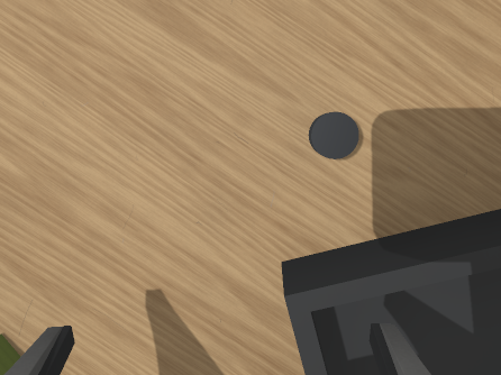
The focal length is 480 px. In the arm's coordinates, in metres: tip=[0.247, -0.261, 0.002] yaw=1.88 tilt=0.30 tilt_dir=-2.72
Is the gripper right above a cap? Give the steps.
Cap: at (334, 135)
Going straight down, the gripper lands at: (233, 275)
Error right in the image ≈ 0.037 m
Error up in the image ≈ 0.052 m
Image right, in the arm's axes = (cos(yaw), sin(yaw)) = (cos(1.88), sin(1.88)) = (-0.304, 0.953)
Image up, in the arm's axes = (-sin(yaw), cos(yaw)) = (-0.953, -0.304)
Move = error right × image right + error up × image up = 0.037 × (-0.304, 0.953) + 0.052 × (-0.953, -0.304) = (-0.061, 0.019) m
Goal = tip + move = (0.247, -0.261) + (-0.061, 0.019) = (0.186, -0.242) m
Length of the move = √((-0.061)² + 0.019²) = 0.064 m
Lined up (within 0.02 m)? 0.064 ≥ 0.02, so no
